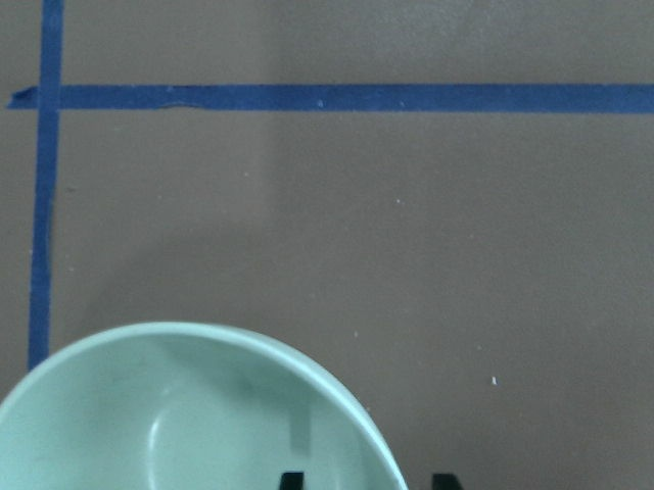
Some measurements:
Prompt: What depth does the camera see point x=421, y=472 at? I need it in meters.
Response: Around 0.173 m.

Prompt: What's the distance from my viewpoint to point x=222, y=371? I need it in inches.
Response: Roughly 6.9 in.

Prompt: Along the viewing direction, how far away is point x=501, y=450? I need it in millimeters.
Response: The depth is 168 mm.

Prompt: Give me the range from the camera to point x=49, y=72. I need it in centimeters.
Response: Point x=49, y=72 sits about 19.3 cm away.

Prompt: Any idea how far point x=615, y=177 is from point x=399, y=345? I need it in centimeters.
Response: Around 9.5 cm.

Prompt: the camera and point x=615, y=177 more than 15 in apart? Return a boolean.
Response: False

